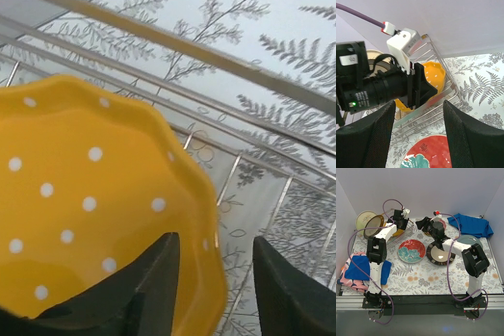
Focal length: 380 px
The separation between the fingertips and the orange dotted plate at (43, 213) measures 11 cm.
